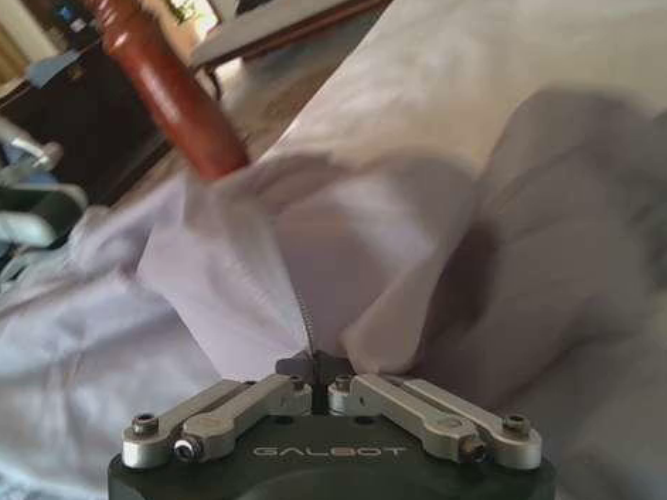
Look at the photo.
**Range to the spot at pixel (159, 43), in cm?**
about 76.7cm

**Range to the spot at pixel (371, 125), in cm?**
about 61.2cm

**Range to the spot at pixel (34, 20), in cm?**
about 415.2cm

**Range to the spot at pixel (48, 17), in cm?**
about 421.4cm

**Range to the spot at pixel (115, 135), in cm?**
about 350.0cm

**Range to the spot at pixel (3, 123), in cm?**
about 236.2cm

